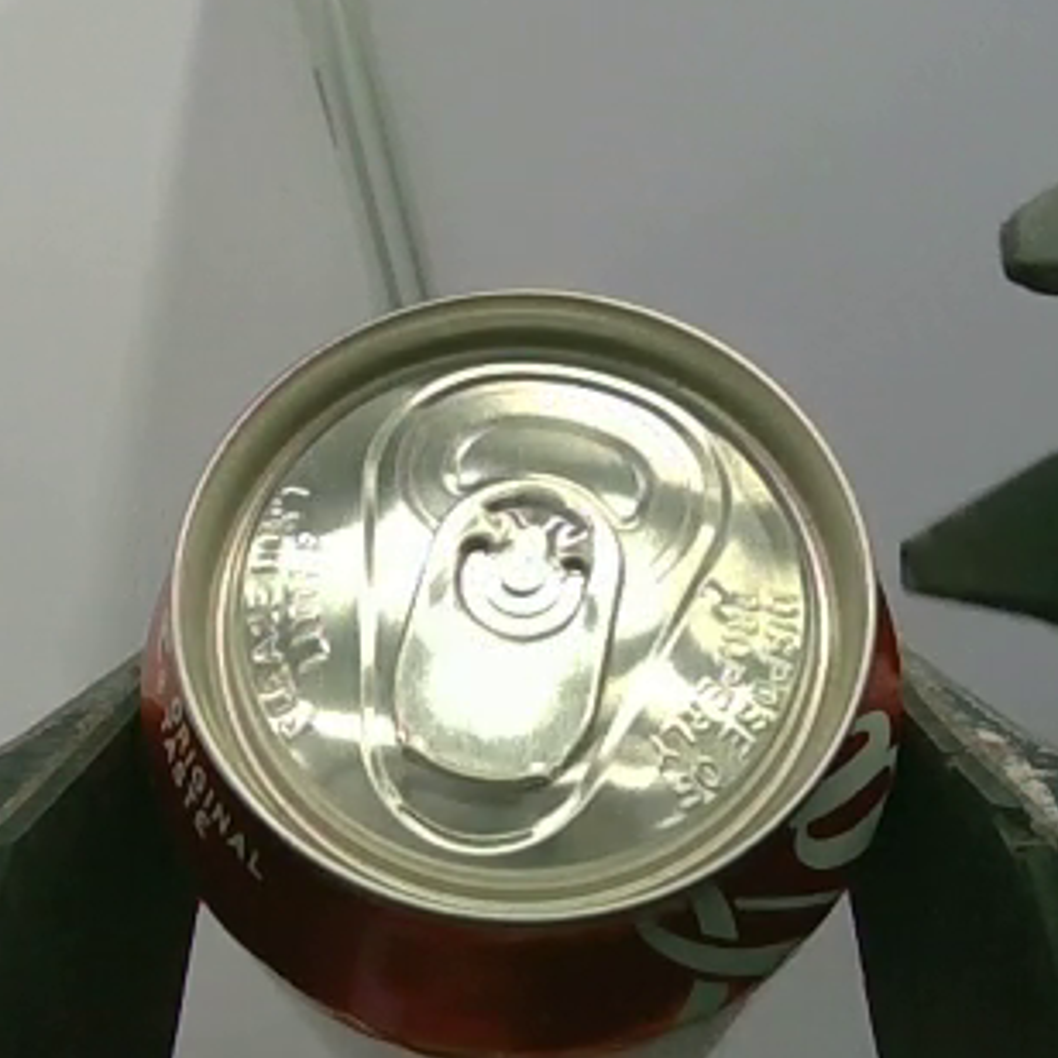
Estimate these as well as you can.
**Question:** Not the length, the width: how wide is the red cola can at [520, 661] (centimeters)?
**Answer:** 5.9

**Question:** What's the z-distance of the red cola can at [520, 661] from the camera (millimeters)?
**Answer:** 98

